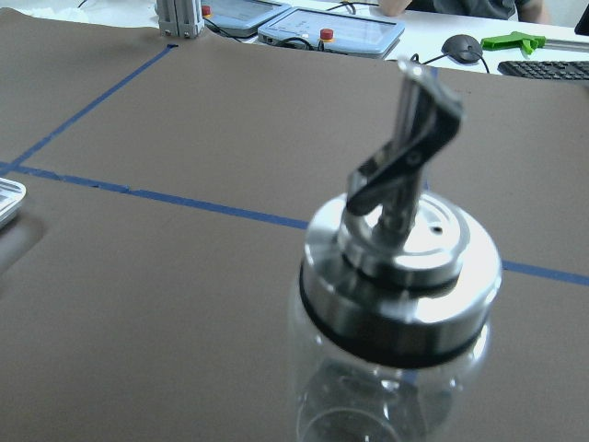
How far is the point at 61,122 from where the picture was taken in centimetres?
47.9

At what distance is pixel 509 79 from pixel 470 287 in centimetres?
61.3

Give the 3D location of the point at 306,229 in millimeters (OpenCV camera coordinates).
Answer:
(9, 9, 360)

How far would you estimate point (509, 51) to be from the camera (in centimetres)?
97.7

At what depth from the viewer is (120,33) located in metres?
0.704

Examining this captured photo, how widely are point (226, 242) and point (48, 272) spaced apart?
132 mm

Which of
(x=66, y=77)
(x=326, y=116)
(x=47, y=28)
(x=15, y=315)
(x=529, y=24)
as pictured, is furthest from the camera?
(x=529, y=24)

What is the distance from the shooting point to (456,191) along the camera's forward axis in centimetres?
40.7

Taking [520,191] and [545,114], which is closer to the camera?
[520,191]

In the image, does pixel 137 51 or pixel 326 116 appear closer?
pixel 326 116

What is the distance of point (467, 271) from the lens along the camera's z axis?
0.353 ft

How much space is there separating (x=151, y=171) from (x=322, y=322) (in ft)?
1.133

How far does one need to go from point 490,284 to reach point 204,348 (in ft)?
0.681

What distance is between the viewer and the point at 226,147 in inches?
17.77

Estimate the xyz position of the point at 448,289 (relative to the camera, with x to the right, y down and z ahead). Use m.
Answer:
(0.037, 0.017, 0.104)

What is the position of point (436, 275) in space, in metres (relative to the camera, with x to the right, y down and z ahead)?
(0.033, 0.013, 0.101)

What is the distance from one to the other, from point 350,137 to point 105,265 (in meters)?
0.286

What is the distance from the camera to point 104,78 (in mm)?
572

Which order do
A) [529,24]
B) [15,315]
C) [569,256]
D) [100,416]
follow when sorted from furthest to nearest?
[529,24] → [569,256] → [15,315] → [100,416]

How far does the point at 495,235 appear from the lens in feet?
1.188

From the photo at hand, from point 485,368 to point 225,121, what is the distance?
0.369 metres

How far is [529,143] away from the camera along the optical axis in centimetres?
48.0

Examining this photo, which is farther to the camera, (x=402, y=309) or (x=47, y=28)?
(x=47, y=28)
